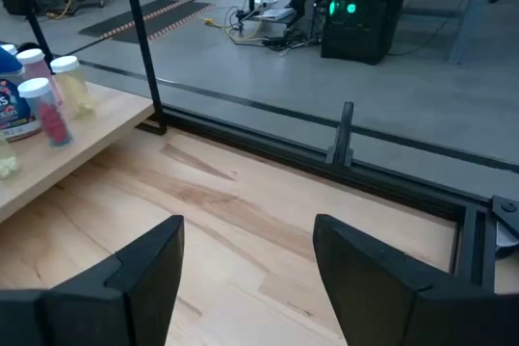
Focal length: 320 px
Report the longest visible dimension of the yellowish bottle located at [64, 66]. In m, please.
About 0.063 metres.

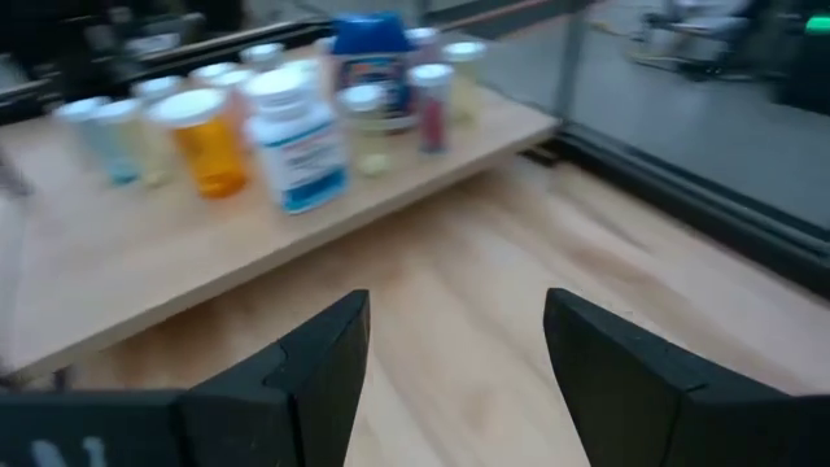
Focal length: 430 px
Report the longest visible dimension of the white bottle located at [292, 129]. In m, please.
About 0.086 metres.

